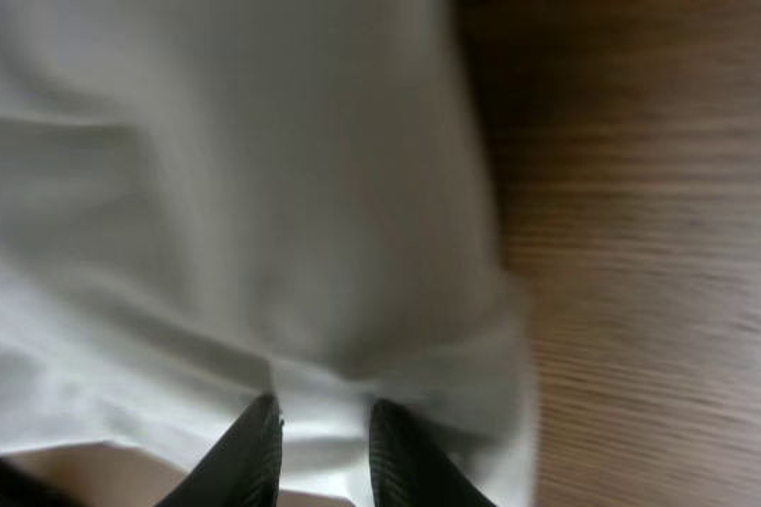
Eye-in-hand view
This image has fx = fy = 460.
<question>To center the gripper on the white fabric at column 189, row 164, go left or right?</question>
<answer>Left.</answer>
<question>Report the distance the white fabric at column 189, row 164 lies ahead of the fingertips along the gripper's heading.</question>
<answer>3.1 centimeters.</answer>
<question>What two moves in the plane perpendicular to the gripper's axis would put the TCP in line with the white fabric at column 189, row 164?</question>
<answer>Left 3.1 centimeters / up 4.6 centimeters.</answer>
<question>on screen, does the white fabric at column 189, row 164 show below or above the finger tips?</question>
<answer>Above.</answer>
